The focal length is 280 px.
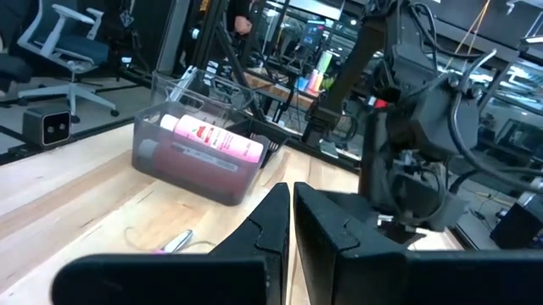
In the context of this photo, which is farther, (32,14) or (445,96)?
(32,14)

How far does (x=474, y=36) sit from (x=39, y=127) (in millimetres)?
4336

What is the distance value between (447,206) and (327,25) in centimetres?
296.6

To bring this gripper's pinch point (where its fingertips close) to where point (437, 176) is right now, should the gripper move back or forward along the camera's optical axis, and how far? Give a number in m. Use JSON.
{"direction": "forward", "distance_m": 0.167}

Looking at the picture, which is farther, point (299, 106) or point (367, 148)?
point (299, 106)

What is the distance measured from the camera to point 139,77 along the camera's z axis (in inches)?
31.57

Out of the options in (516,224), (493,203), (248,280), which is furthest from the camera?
(493,203)

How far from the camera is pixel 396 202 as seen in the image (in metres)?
0.30

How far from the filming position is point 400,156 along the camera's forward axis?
302mm

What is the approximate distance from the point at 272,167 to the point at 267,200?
0.51 meters

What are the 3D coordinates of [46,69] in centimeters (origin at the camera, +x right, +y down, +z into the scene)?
(-191.8, -71.7, 233.1)

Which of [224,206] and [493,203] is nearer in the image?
[224,206]

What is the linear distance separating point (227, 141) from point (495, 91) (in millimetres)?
4280

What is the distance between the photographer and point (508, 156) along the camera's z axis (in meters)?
3.56

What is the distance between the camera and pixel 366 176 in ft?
1.04

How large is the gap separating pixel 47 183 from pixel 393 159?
15.65 inches

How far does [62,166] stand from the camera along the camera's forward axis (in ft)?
1.15

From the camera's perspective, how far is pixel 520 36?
10.604 ft

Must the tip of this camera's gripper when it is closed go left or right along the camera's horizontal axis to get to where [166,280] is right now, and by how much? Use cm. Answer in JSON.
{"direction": "left", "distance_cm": 2.4}

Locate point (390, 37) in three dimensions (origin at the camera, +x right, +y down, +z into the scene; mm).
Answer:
(171, -164, 389)

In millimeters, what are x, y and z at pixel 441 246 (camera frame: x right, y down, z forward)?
(341, 186, 543)

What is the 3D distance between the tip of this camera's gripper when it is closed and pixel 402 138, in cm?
20.9

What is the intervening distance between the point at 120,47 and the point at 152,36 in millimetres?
2952

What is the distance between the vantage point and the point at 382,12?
1.507 ft

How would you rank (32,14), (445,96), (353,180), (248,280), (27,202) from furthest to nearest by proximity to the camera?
(32,14)
(353,180)
(27,202)
(445,96)
(248,280)

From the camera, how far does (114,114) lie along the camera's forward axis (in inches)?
91.24

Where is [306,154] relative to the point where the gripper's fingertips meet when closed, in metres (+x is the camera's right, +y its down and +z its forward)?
(0.089, -0.013, 0.644)
